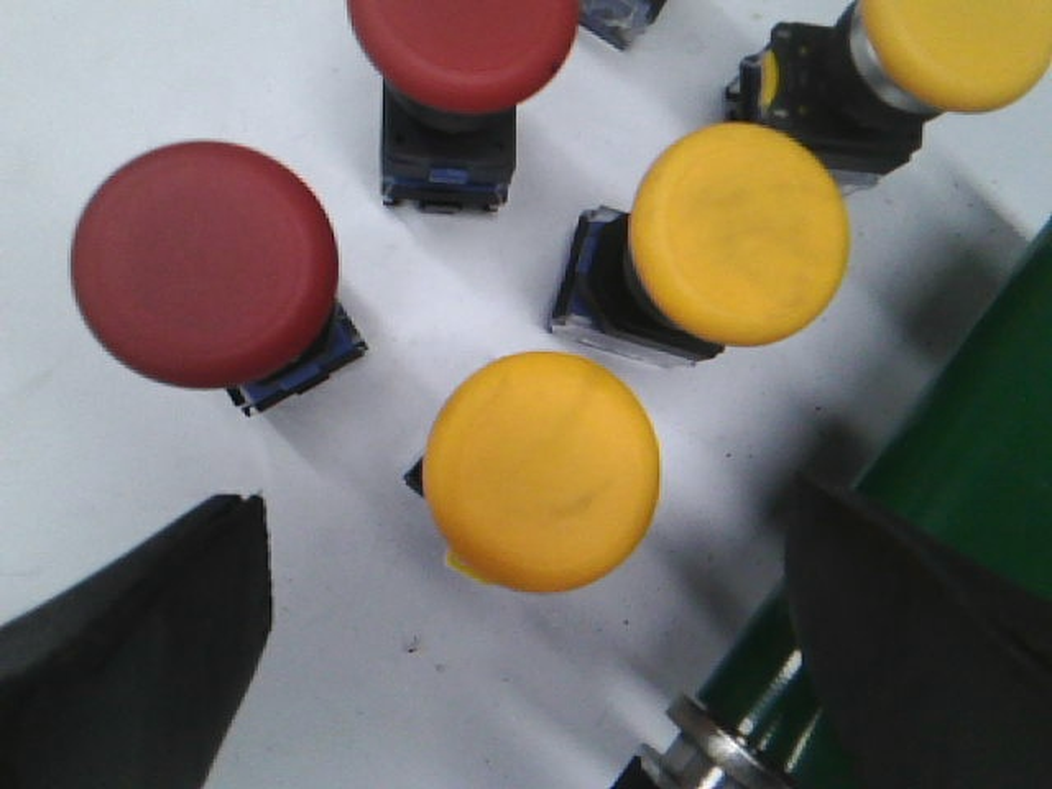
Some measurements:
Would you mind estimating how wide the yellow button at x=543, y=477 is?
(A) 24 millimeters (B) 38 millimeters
(B)
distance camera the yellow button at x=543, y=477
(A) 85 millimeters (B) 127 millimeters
(B)
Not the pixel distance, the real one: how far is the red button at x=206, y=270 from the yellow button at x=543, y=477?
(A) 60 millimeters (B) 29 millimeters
(A)
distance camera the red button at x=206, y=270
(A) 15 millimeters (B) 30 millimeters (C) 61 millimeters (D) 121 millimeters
(D)
